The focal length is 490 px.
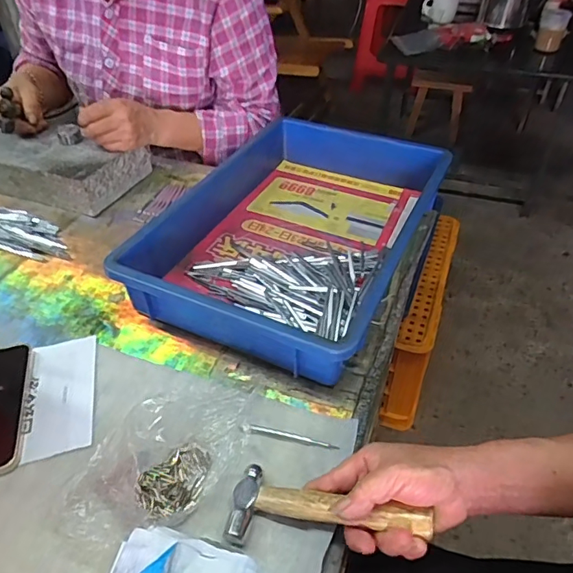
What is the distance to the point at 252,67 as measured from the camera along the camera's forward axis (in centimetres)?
80.1

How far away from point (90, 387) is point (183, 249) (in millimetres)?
228

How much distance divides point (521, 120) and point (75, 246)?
1.823 m

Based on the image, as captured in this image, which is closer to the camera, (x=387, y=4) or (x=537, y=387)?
(x=537, y=387)

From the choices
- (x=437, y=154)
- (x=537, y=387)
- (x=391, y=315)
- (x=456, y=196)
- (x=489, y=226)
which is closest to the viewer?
(x=391, y=315)

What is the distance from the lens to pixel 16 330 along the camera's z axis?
55.4 centimetres

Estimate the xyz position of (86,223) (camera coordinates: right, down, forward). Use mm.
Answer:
(-288, -91, 710)

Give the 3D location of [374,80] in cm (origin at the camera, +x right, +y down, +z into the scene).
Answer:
(36.8, -86.4, 206.0)

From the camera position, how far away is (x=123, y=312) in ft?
1.893

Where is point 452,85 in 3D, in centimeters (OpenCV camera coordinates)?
(60.1, -72.8, 178.7)

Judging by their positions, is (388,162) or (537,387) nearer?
(388,162)

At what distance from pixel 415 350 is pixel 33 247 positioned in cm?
64.2

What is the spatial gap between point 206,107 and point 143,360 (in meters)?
0.498

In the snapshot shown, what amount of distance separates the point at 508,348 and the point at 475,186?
60.8 cm

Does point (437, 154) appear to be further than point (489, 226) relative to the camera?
No

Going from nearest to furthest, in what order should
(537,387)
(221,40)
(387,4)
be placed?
1. (221,40)
2. (537,387)
3. (387,4)

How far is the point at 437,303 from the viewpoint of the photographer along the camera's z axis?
0.977 m

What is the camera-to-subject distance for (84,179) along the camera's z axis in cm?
69.0

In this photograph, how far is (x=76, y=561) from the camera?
376 millimetres

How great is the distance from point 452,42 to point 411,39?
105mm

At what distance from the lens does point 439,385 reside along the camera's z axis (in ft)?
3.634

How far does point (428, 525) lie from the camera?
0.353 meters

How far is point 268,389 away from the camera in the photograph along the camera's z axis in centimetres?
49.7
